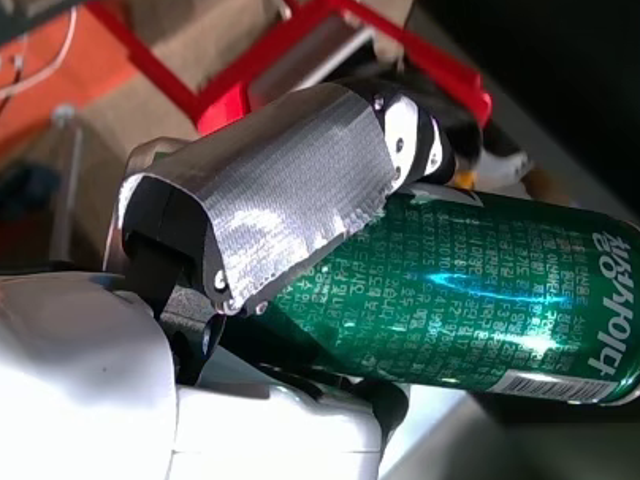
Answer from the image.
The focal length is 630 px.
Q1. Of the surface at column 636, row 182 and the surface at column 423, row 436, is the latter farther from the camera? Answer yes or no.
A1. yes

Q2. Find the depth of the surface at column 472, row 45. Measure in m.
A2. 2.54 m

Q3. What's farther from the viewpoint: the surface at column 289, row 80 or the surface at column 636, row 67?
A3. the surface at column 636, row 67

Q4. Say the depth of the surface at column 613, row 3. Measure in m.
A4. 1.98 m

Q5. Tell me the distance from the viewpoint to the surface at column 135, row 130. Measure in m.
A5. 1.81 m

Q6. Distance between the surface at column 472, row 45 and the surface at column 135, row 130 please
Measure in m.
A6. 1.46 m

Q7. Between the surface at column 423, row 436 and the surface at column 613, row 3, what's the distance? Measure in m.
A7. 3.23 m

